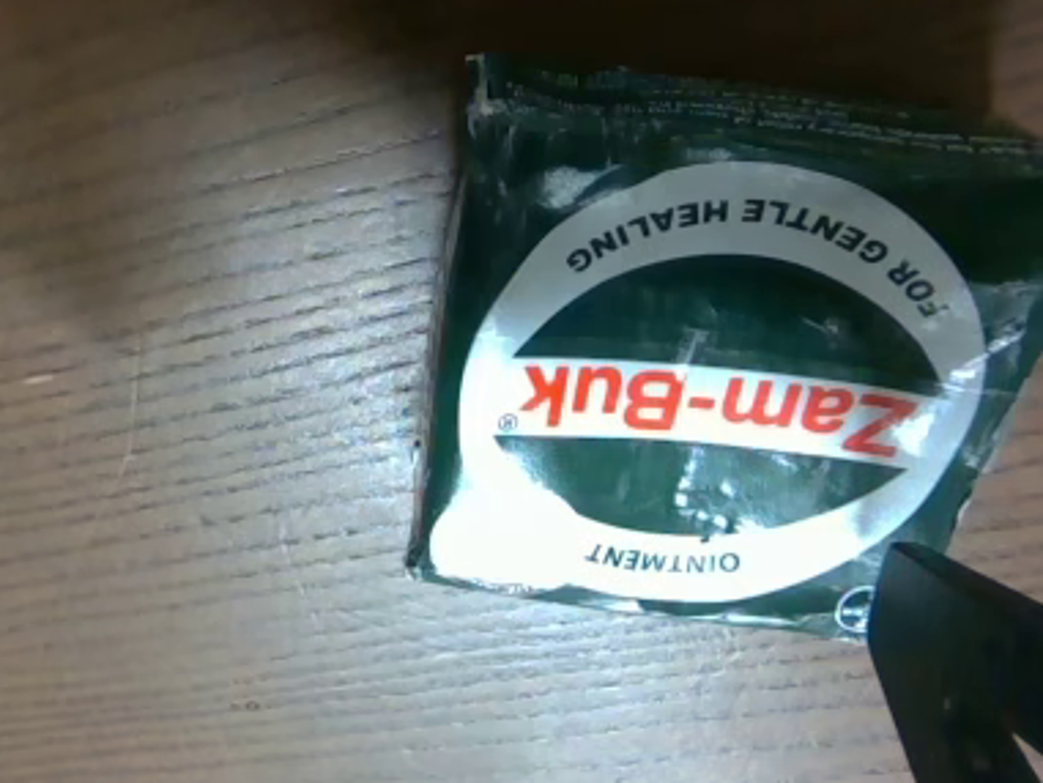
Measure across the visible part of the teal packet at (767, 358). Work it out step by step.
True span ≈ 6.1 cm
Edge pixels: (440, 316), (1018, 391)
Span in pixels = sqrt((1018 - 440)^2 + (391 - 316)^2) = 583 px
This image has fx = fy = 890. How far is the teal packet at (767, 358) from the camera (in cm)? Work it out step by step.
Depth = focal length * true span / span in pixels = 890 * 6.1 / 583 = 9.3 cm
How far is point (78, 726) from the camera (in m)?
0.16
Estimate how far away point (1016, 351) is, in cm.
9.0
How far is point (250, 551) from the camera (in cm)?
13.9
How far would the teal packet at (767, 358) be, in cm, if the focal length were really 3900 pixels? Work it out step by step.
Depth = focal length * true span / span in pixels = 3900 * 6.1 / 583 = 40.8 cm
